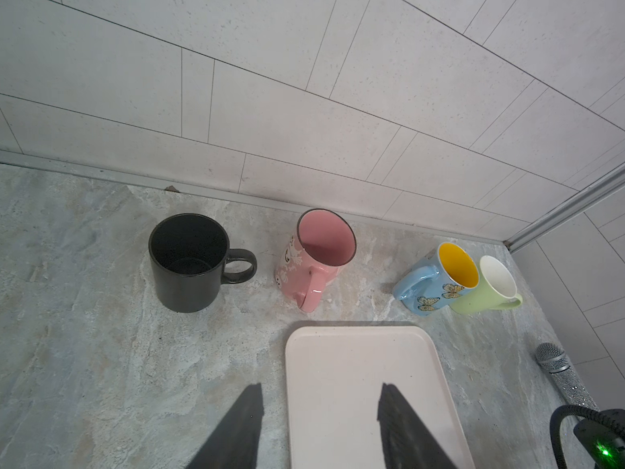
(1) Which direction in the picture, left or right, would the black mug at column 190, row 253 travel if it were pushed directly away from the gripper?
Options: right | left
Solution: left
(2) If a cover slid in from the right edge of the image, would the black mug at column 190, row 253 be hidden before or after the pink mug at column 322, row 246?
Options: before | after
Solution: after
